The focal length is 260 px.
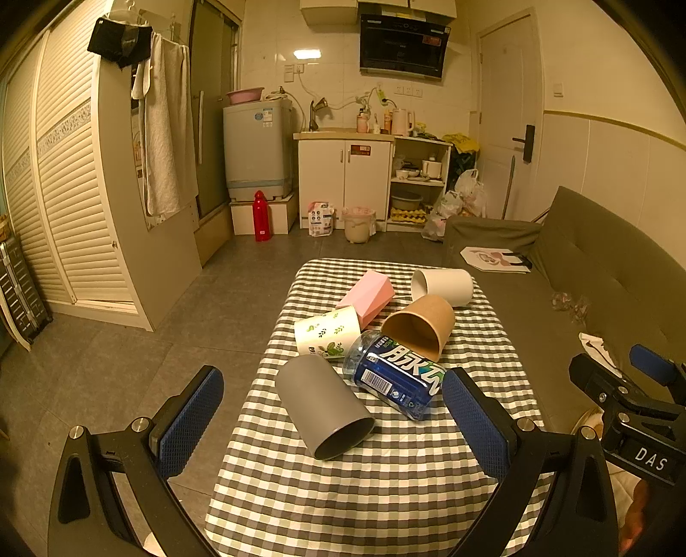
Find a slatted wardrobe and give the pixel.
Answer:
(64, 206)

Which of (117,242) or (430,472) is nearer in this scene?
(430,472)

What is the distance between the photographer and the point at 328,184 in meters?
1.93

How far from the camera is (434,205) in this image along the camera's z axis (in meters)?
2.11

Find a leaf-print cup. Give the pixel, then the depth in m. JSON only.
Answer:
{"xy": [328, 336], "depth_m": 0.324}

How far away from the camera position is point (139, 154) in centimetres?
83.6

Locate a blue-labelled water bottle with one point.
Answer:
(395, 377)

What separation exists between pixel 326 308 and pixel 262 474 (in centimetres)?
29.2

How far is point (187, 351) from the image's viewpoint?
1.00 metres

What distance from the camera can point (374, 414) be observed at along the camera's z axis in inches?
11.23

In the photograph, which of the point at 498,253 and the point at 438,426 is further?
the point at 498,253

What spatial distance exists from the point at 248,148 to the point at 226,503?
202.9 cm

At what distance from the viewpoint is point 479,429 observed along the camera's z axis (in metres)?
0.07

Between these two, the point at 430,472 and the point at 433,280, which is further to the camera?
the point at 433,280

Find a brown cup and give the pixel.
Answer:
[422, 326]

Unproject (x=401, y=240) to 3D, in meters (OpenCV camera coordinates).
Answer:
(0.528, -0.411, 1.984)

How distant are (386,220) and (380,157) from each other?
0.53 meters

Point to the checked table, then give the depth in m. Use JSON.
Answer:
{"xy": [386, 493], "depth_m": 0.202}

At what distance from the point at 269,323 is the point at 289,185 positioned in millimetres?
1301

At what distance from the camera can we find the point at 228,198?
1.95 m

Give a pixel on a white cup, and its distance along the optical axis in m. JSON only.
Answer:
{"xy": [444, 286], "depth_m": 0.416}

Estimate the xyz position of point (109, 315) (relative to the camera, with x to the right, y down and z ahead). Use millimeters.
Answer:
(-1220, 122, 1055)

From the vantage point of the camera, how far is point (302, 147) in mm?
1769
